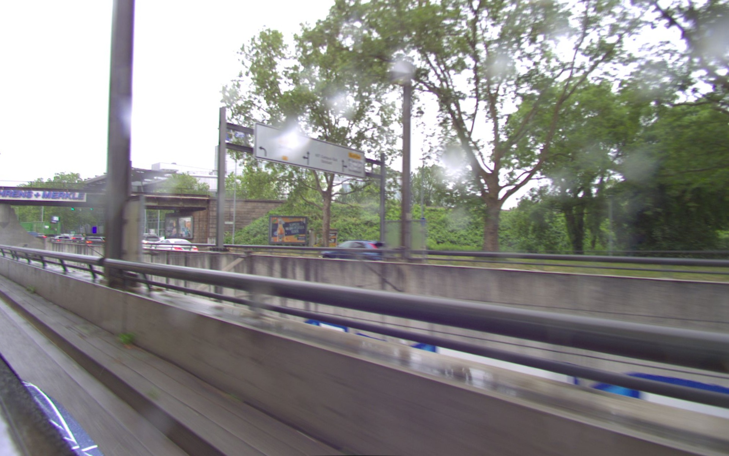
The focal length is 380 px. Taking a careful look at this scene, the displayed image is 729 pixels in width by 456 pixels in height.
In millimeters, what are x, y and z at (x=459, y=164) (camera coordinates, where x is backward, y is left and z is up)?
(-28633, -7639, 4548)

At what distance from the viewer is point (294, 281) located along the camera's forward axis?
48.3ft

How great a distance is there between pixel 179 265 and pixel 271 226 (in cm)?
1726

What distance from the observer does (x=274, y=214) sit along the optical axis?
47.4 m

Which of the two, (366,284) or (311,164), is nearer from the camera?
(366,284)

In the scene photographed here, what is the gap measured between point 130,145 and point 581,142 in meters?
28.2

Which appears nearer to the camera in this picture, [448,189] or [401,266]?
[401,266]

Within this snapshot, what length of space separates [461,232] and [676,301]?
4201cm

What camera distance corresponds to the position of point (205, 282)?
19.4 metres

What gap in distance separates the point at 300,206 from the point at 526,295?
33086 mm

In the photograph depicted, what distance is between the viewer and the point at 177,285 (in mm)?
21456

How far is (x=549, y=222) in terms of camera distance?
31885mm

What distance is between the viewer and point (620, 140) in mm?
32153

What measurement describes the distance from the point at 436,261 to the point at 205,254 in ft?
43.7

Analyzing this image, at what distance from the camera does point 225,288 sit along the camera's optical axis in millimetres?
18021

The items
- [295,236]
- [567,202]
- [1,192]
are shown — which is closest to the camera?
[567,202]

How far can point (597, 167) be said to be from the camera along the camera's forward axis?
28810 mm

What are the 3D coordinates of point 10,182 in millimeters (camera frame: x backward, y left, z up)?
(-42187, 38818, 4797)

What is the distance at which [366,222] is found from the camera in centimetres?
4714

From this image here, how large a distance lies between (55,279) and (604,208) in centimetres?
3379

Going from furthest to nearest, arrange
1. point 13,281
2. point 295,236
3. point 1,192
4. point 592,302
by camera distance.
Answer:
point 1,192, point 295,236, point 13,281, point 592,302

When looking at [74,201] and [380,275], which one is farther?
[74,201]

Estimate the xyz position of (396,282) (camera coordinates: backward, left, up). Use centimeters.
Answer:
(-1154, -116, -166)
